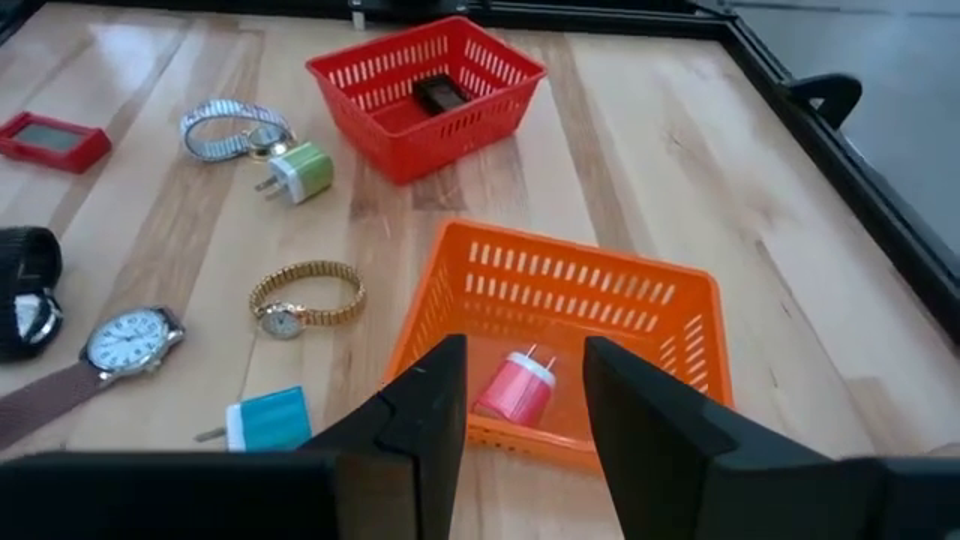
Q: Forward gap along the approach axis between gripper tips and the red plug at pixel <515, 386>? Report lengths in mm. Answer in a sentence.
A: Ignoring sideways offset, the red plug at pixel <515, 386> is ahead of the fingertips along the approach axis by 109 mm.
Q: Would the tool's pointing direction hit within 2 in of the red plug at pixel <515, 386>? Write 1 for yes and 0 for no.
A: 0
